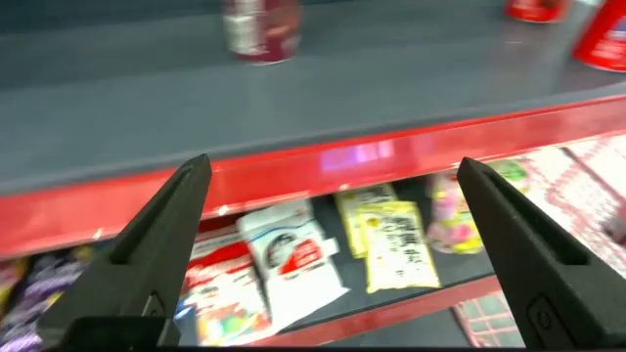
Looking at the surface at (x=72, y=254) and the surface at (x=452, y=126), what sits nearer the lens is the surface at (x=452, y=126).
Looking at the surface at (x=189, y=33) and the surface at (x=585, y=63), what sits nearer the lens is the surface at (x=585, y=63).
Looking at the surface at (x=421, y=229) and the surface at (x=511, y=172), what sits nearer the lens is the surface at (x=511, y=172).
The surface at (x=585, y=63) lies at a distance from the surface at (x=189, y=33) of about forty-four centimetres.
